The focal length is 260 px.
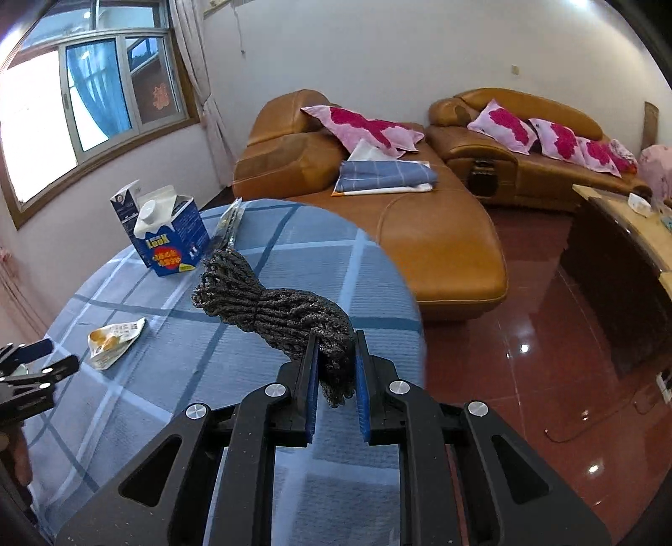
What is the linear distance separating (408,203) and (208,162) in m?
2.095

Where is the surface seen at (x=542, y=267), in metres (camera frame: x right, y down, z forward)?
(1.079, -0.043, 1.012)

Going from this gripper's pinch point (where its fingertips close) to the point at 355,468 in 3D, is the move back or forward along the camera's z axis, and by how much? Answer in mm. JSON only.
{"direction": "back", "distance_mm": 20}

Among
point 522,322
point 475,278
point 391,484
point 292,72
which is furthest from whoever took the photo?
point 292,72

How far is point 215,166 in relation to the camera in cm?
219.0

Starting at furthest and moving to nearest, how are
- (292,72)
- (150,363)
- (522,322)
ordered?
(292,72) > (522,322) > (150,363)

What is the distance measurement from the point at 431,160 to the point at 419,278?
948 mm

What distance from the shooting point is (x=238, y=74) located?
1.802m

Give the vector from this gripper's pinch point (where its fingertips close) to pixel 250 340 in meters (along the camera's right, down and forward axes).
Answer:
(-0.068, 0.016, 0.068)

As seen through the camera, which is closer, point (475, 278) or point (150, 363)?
point (150, 363)

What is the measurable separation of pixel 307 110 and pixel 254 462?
139.7cm

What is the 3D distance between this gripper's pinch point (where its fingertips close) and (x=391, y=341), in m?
0.058

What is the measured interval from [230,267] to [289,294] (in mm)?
43

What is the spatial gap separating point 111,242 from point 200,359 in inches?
63.79

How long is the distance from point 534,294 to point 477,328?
39.1 centimetres

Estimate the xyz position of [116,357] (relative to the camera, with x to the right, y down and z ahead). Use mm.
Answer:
(-232, 88, 197)

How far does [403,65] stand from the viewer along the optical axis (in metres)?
1.639

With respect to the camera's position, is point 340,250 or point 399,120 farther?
point 399,120

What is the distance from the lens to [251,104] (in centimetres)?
199.7

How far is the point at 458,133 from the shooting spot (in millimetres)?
1414

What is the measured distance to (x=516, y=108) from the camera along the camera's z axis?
141.2 cm

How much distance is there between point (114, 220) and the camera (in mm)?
1175

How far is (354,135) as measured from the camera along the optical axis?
1.133m

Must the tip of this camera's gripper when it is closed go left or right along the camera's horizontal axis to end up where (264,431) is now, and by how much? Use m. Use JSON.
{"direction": "left", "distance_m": 0.019}

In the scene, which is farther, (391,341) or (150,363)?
(150,363)

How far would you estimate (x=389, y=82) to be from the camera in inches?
70.11

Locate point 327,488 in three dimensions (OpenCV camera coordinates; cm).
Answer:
(-0.3, 11.1, 10.2)
